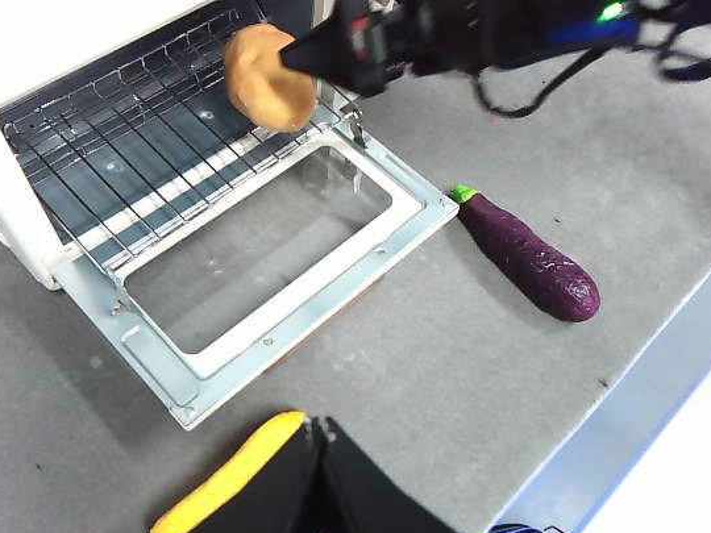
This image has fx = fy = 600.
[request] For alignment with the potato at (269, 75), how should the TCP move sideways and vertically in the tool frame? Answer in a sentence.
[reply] The gripper is lined up with the potato at (269, 75) once it moves 0.038 metres to the left and 0.083 metres up.
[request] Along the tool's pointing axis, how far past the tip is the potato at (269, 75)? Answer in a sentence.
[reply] The along-axis distance from the fingertips to the potato at (269, 75) works out to 0.369 metres.
